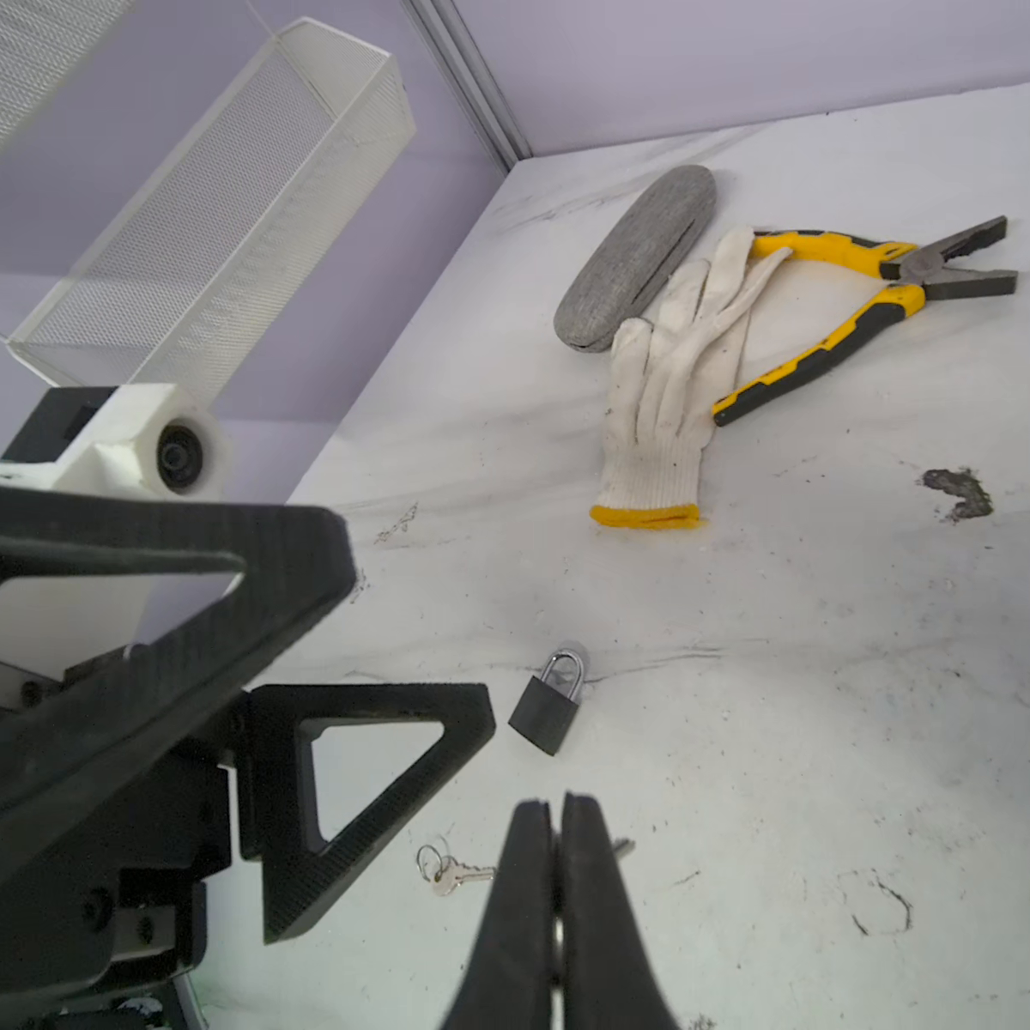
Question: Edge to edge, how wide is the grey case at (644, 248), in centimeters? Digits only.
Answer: 5.7

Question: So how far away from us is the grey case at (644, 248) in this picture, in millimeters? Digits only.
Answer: 418

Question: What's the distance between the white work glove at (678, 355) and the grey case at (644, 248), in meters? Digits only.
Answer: 0.099

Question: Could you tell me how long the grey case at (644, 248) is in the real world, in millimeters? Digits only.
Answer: 159

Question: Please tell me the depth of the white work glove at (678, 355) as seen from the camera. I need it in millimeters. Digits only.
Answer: 368

